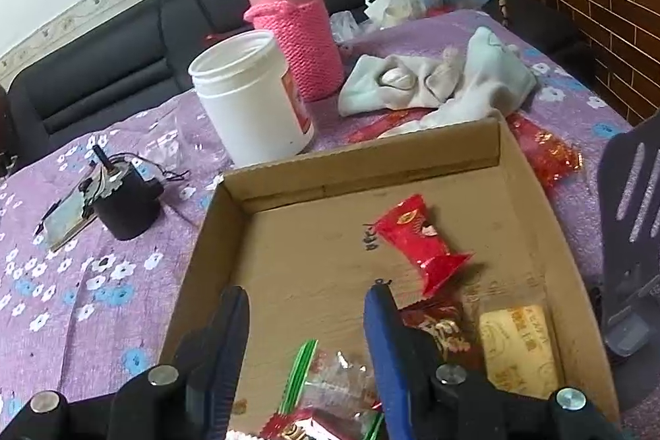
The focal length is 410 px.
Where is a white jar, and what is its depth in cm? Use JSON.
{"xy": [253, 105], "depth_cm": 32.9}
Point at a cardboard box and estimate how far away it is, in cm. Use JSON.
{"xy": [283, 230], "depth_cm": 28.8}
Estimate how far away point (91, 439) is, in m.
0.06
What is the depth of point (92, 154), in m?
0.54
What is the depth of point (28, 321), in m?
0.31
